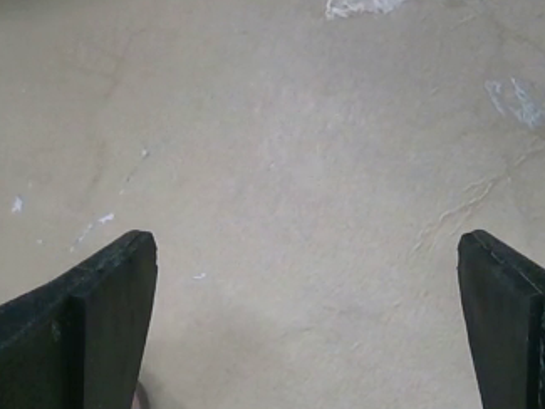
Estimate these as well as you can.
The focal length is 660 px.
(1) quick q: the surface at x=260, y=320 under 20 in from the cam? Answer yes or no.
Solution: Yes
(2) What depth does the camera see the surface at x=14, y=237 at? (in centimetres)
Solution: ~33.7 cm
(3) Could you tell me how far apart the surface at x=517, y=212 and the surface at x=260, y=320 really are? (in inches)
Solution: ~4.5 in
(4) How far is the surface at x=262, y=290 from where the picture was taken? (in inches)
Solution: ~11.1 in
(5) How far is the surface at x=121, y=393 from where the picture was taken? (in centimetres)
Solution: ~12.7 cm
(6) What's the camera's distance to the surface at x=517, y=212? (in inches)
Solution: ~9.5 in
